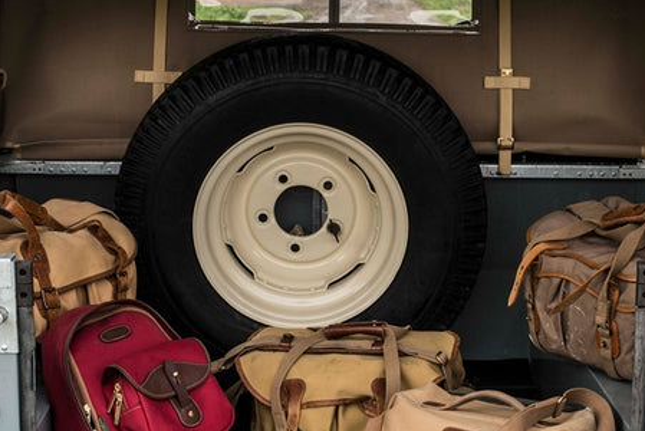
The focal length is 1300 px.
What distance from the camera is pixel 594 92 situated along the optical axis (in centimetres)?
442

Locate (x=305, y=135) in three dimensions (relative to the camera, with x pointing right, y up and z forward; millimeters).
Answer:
(-51, 238, 3900)

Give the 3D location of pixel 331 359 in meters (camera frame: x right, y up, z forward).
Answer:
(0.02, -0.38, 3.43)

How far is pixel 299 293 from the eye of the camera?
4050 mm

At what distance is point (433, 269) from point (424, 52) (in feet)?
2.89

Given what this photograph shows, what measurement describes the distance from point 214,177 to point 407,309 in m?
0.70

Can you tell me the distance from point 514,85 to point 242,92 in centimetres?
106

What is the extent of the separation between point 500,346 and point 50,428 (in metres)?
1.79

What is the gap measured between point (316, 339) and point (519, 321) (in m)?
1.06

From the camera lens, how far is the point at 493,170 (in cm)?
435

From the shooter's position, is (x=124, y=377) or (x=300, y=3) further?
(x=300, y=3)

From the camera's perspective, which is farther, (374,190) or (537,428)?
(374,190)

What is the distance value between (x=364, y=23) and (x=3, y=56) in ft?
4.03

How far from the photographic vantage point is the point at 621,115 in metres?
4.43

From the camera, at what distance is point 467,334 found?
14.2 feet

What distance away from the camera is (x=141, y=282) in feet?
12.9

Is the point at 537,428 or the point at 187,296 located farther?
the point at 187,296

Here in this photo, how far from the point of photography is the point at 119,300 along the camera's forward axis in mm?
3341

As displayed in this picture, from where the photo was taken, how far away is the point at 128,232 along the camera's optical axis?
12.3 ft

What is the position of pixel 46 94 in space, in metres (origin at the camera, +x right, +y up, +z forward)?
(-0.93, 0.41, 4.45)

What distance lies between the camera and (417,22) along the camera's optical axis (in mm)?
4406
